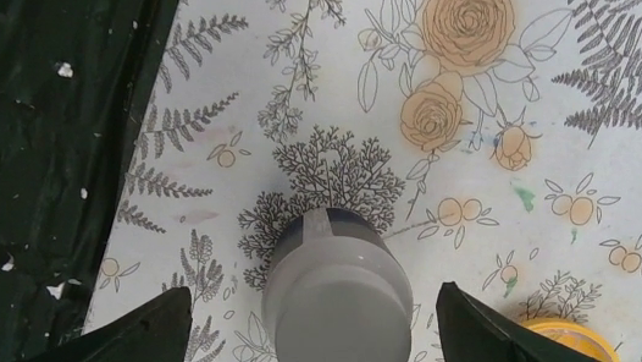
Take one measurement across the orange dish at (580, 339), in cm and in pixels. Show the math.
Real span: about 4.2 cm
Opposite edges: (536, 319), (618, 356)
Span in the image = sqrt((618 - 536)^2 + (356 - 319)^2) = 90 px
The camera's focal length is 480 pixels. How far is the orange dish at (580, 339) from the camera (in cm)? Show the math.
Depth = focal length * real span / span in the image = 480 * 4.2 / 90 = 22.4 cm
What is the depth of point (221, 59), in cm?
19.9
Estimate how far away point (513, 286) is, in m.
0.224
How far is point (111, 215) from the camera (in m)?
0.215
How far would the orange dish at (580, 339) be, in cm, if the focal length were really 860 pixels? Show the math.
Depth = focal length * real span / span in the image = 860 * 4.2 / 90 = 40.1 cm
